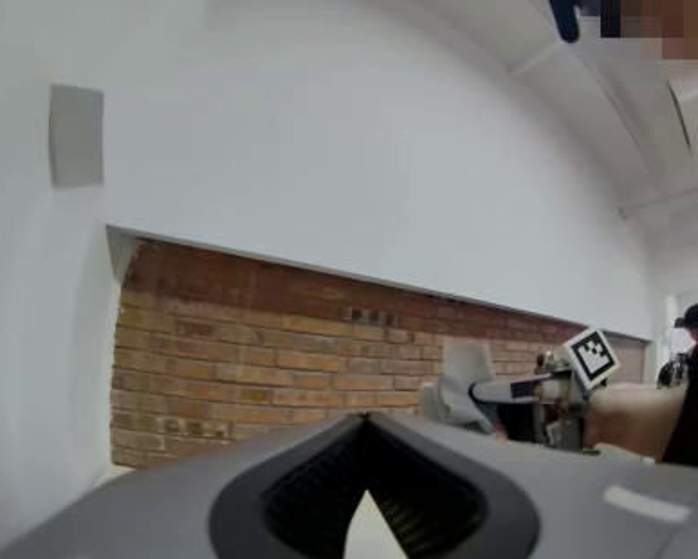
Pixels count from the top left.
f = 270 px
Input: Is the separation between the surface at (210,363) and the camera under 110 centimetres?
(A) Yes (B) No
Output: A
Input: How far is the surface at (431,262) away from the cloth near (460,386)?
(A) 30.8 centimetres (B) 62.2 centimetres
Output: B
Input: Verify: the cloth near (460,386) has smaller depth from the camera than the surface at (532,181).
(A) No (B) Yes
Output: B
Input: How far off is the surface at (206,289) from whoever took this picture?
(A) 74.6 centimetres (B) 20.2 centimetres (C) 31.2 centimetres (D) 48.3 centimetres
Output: A
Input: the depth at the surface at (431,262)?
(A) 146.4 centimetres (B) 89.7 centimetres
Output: B
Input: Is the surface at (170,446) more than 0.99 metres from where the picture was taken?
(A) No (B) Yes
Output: A
